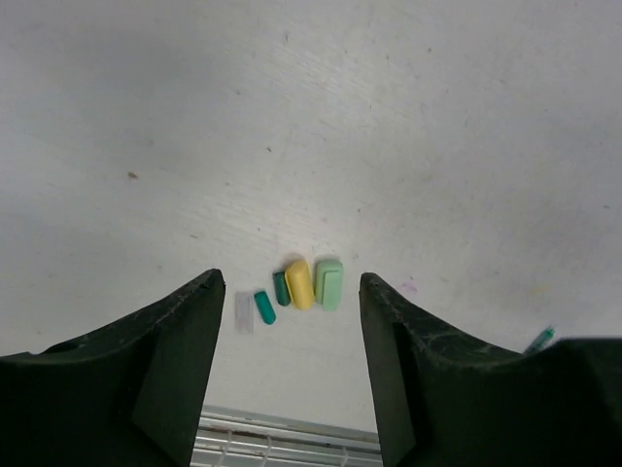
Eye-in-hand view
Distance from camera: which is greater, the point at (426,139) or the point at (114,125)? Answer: The farther one is the point at (426,139).
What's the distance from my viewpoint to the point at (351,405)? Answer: Roughly 42.9 cm.
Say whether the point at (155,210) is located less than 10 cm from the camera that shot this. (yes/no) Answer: no
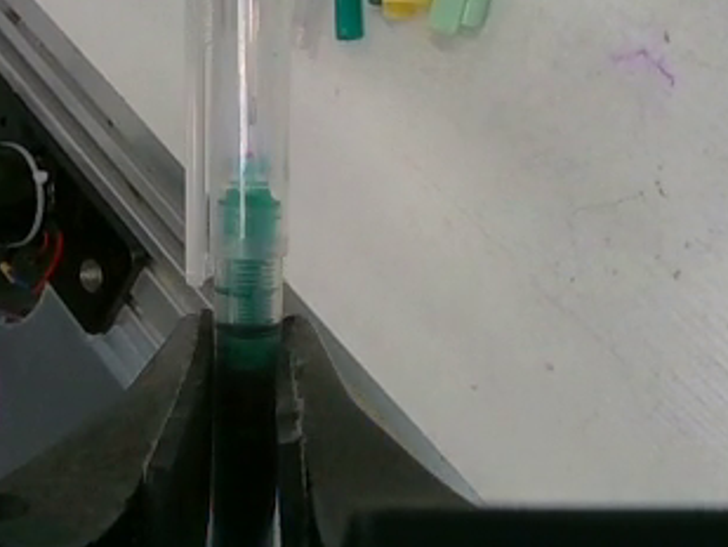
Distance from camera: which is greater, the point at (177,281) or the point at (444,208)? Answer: The farther one is the point at (177,281).
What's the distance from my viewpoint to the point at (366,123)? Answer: Roughly 43.4 cm.
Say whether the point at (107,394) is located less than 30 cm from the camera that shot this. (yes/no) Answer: no
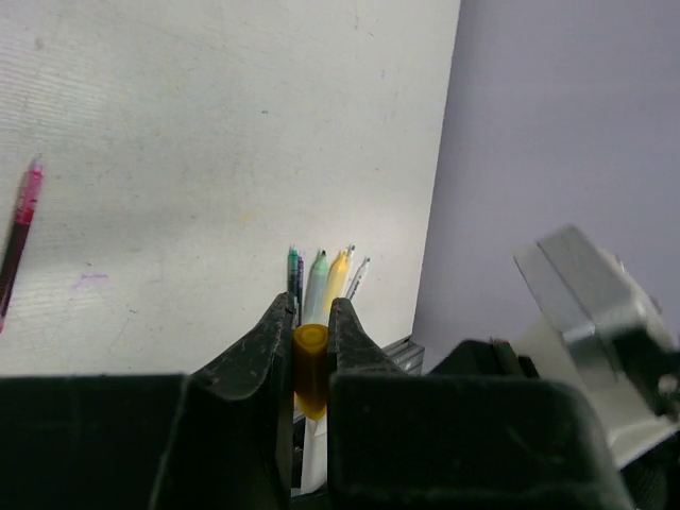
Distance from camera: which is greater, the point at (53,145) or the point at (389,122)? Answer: The farther one is the point at (389,122).
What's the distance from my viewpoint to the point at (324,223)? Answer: Roughly 53.1 cm.
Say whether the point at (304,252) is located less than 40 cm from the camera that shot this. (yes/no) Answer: no
